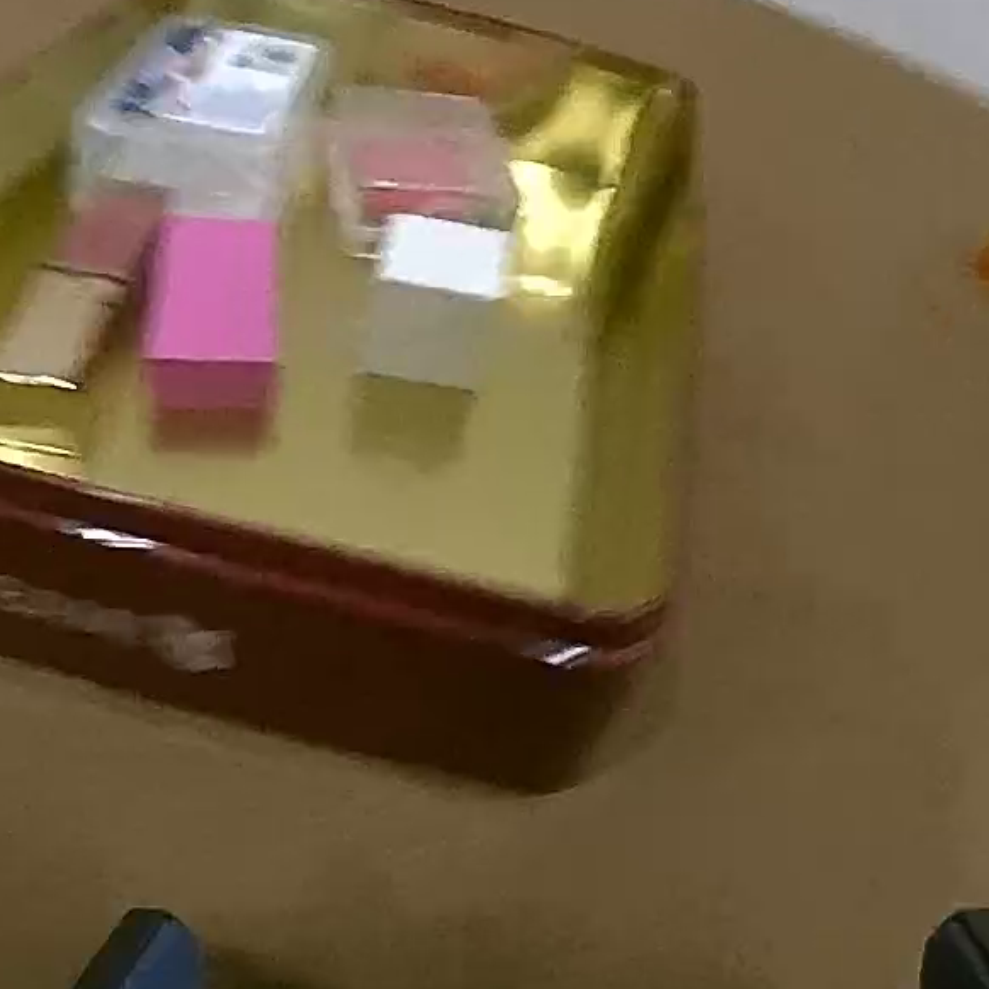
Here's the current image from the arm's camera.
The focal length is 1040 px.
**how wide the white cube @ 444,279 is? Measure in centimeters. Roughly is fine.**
3 centimeters

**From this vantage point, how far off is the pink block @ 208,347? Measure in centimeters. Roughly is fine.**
23 centimeters

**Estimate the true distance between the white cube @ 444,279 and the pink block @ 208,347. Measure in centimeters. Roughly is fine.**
6 centimeters

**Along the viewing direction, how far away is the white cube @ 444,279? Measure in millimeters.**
250 millimeters

